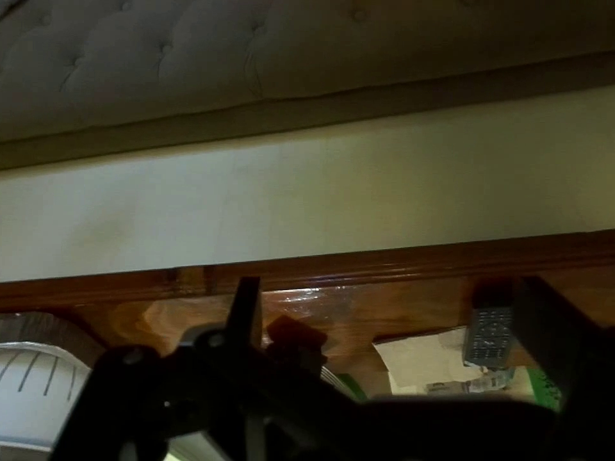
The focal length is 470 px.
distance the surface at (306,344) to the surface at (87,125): 21.2in.
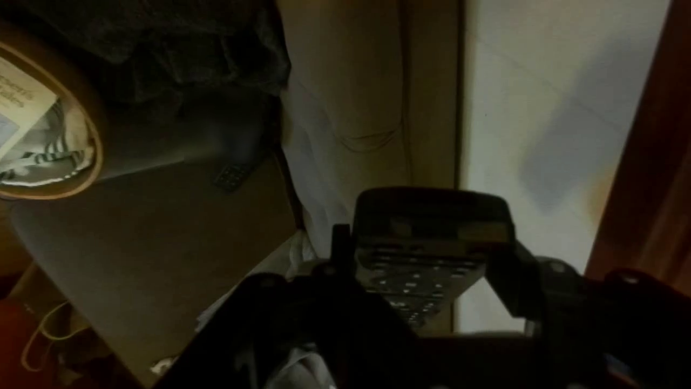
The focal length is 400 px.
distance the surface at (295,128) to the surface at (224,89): 4.6in.
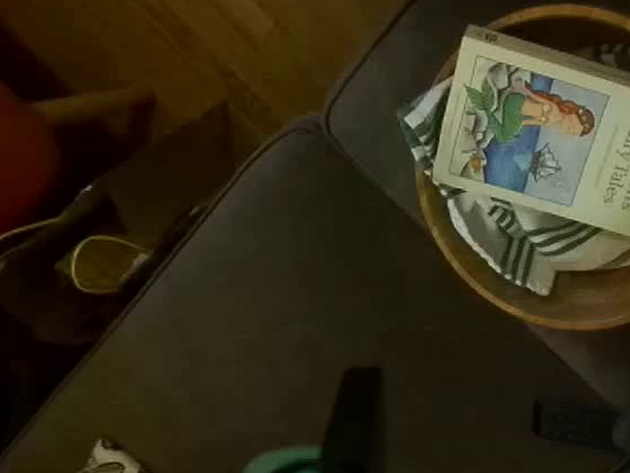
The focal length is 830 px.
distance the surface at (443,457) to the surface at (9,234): 26.0in.
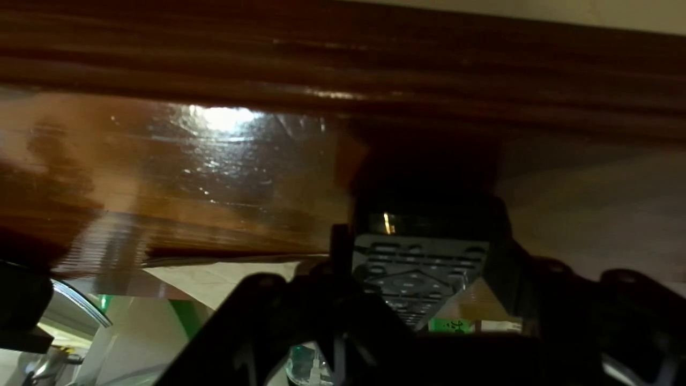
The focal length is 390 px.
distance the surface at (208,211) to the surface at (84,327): 66.4in.
